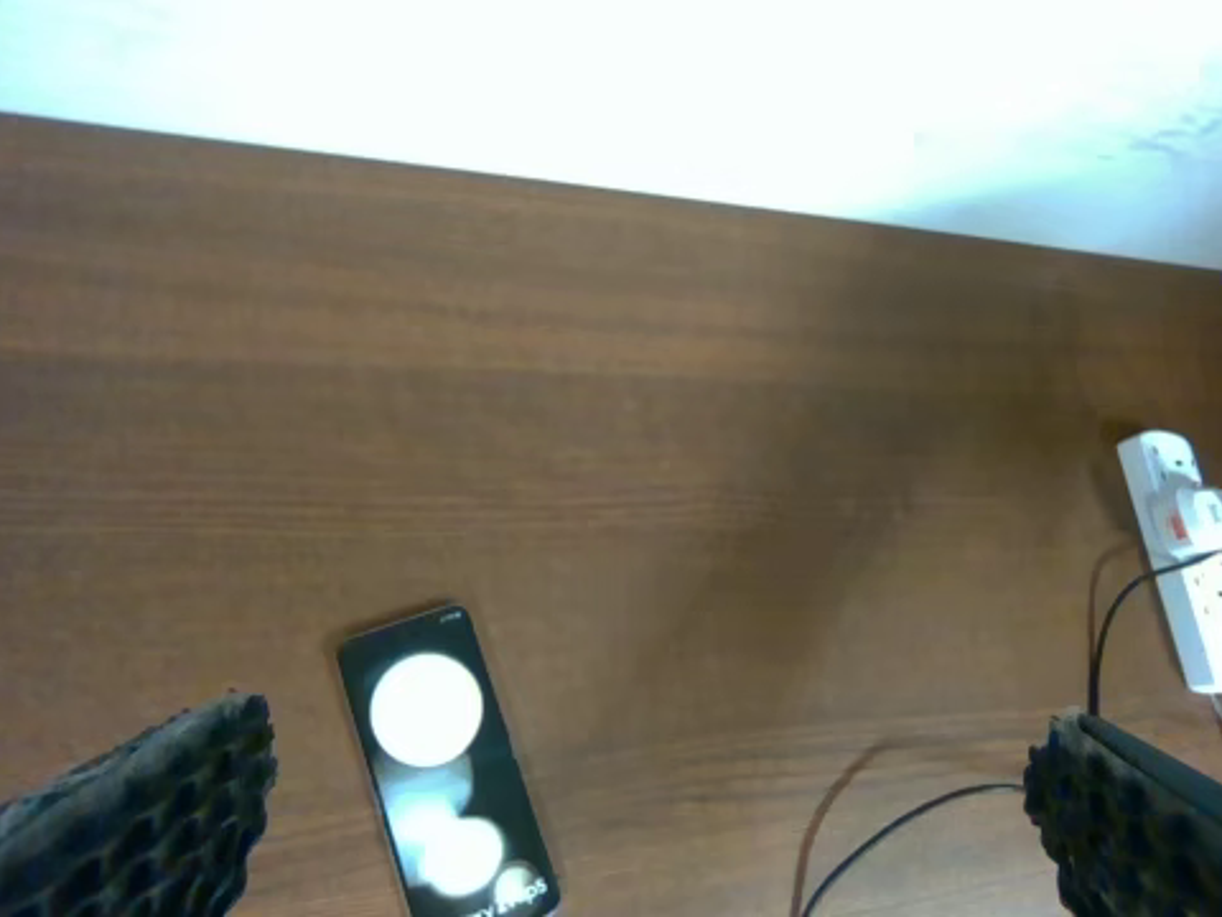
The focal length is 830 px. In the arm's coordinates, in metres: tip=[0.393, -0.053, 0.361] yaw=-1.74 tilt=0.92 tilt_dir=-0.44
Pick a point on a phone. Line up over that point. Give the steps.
Phone: pixel (434, 739)
Where the gripper would land: (419, 801)
Gap right in the image ≈ 0.003 m
Gap up in the image ≈ 0.029 m
Image right, in the arm's axes = (cos(yaw), sin(yaw)) = (cos(-1.74), sin(-1.74)) = (-0.168, -0.986)
Image up, in the arm's axes = (-sin(yaw), cos(yaw)) = (0.986, -0.168)
Move = gap right × image right + gap up × image up = 0.003 × (-0.168, -0.986) + 0.029 × (0.986, -0.168) = (0.028, -0.008) m
Goal = tip + move = (0.393, -0.053) + (0.028, -0.008) = (0.421, -0.061) m
Distance to move = √(0.028² + (-0.008)²) = 0.029 m
Lined up before the move (within 0.02 m)? 0.029 ≥ 0.02, so no
